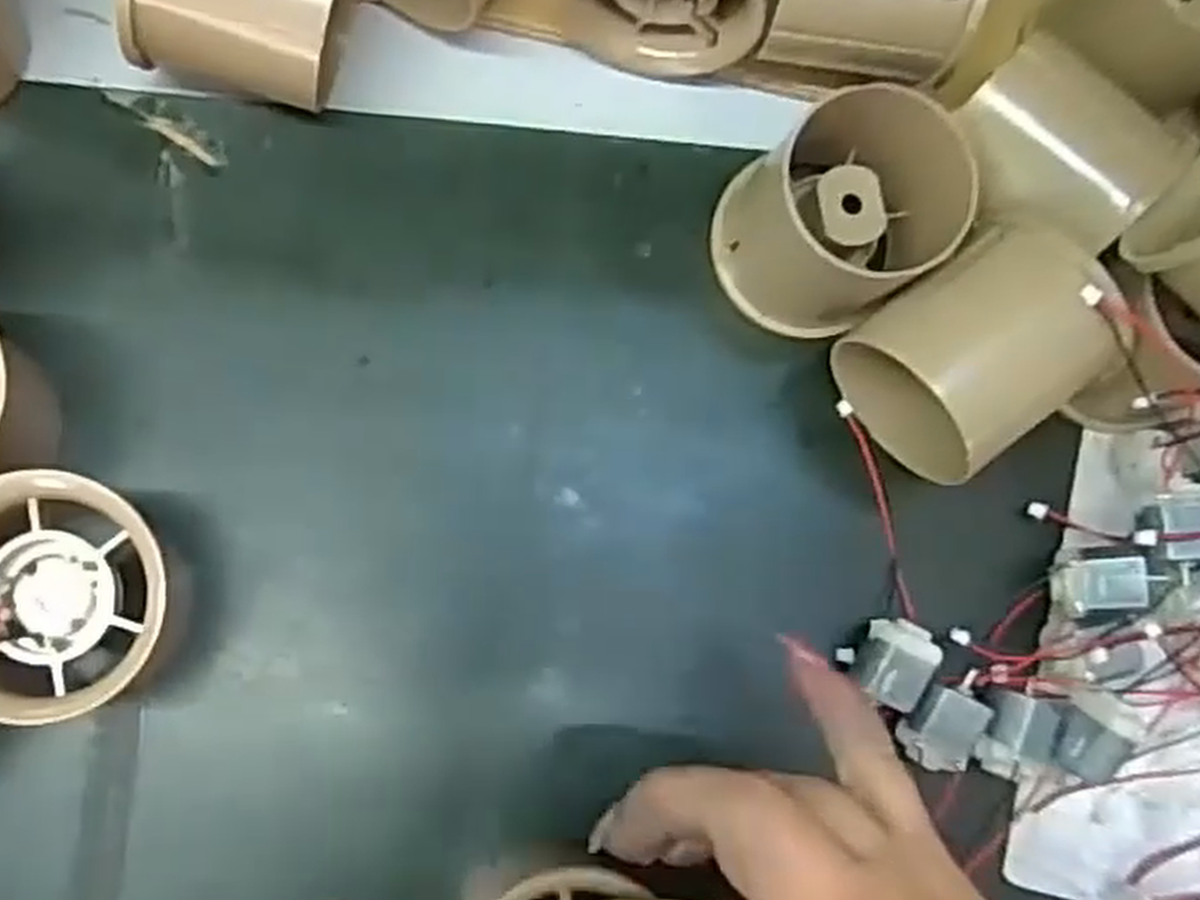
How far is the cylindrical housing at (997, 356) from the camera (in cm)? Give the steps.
Endpoints: (870, 438), (1100, 263)
Physical span ~ 7.8 cm
Apparent span = sqrt((1100 - 870)**2 + (438 - 263)**2) = 289 px
Focal length ~ 1050 px
Distance = focal length * physical span / apparent span = 1050 * 7.8 / 289 = 28.3 cm
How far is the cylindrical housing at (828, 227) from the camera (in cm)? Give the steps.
Endpoints: (724, 295), (959, 127)
Physical span ~ 8.0 cm
Apparent span = sqrt((959 - 724)**2 + (295 - 127)**2) = 289 px
Distance = focal length * physical span / apparent span = 1050 * 8.0 / 289 = 29.1 cm
